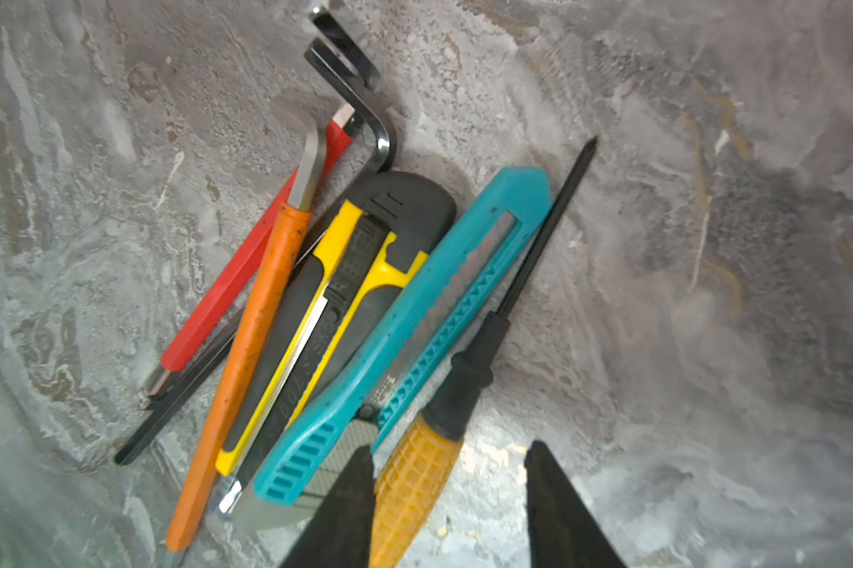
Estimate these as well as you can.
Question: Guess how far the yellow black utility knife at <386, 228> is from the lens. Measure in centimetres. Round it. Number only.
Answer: 13

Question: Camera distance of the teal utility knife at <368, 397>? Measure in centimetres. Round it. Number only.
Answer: 13

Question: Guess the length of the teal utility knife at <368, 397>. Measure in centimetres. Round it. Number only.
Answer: 16

